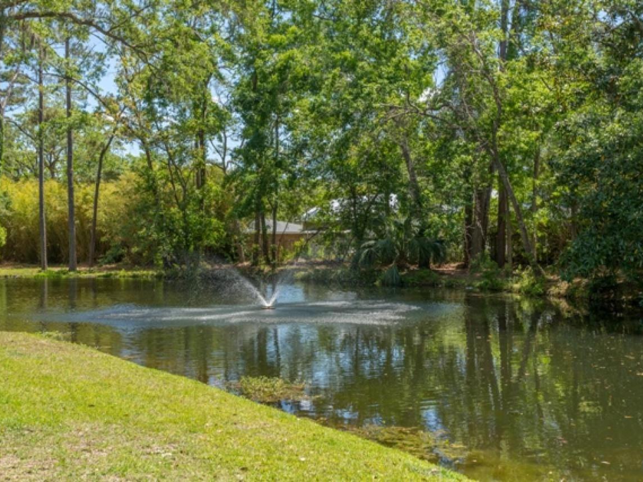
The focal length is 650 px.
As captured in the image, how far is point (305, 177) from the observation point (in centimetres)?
3124

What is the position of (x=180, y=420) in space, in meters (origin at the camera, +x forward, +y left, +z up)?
(6.57, 1.43, -1.82)

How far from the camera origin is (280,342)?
1403 cm

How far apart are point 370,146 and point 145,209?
1379 cm

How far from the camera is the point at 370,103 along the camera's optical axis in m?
23.6

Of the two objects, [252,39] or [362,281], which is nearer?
[252,39]

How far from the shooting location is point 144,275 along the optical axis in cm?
3363

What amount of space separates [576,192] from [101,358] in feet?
44.0

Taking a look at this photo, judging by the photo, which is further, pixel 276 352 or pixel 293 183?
pixel 293 183

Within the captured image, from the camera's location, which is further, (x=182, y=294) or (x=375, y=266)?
(x=375, y=266)

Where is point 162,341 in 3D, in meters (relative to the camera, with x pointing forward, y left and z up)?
(13.97, 3.42, -2.16)

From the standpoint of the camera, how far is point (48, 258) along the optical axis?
44097mm

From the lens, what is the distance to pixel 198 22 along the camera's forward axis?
31538 mm

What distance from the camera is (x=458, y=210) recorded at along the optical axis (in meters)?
25.5

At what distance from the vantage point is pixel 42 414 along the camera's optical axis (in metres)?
6.32

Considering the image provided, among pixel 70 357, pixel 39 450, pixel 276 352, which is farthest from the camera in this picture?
pixel 276 352

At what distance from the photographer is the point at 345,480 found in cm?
510

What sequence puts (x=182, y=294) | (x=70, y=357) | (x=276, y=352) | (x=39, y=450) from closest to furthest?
(x=39, y=450), (x=70, y=357), (x=276, y=352), (x=182, y=294)

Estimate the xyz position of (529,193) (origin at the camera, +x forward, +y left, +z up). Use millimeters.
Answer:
(29073, -9226, 2114)

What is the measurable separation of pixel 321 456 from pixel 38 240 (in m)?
41.7

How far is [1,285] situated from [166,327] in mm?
16813

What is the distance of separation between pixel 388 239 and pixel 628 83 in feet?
44.1

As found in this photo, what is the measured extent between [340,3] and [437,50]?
365 inches
